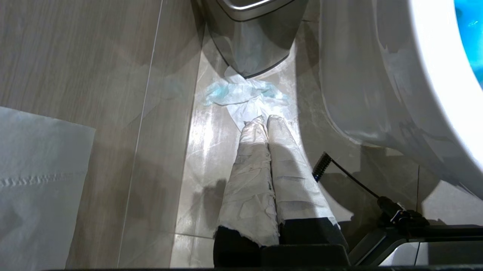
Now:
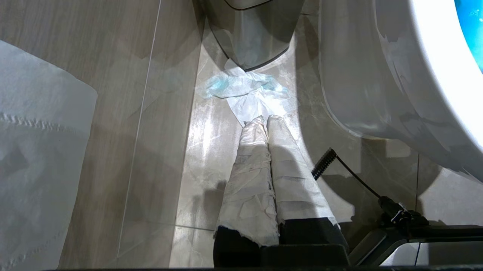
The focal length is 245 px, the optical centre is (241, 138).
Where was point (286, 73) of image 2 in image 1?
[286, 80]
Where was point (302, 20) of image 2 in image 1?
[302, 26]
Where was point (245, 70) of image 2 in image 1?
[245, 78]
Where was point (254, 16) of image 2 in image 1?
[254, 24]
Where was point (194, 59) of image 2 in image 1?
[193, 66]
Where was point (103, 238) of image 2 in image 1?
[102, 254]
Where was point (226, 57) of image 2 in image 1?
[226, 64]
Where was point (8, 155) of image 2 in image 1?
[2, 218]
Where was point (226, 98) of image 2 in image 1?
[226, 106]
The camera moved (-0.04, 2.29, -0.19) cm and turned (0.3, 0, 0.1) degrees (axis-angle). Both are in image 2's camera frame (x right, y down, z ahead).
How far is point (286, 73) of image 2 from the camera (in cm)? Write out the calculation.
In image 1: (286, 80)
Lens distortion: small
With the camera's turn undone = (286, 80) rotated by (-0.3, 0, -0.1) degrees = (286, 81)
Shift in y = 81 - 73 = 8 px, too small to triangulate
Depth ~ 69.8 cm
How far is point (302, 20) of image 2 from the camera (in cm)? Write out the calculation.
In image 1: (302, 26)
Lens distortion: small
With the camera's turn undone = (302, 26) rotated by (-0.3, 0, -0.1) degrees = (302, 27)
Shift in y = 27 - 20 = 7 px, too small to triangulate
Depth ~ 72.4 cm
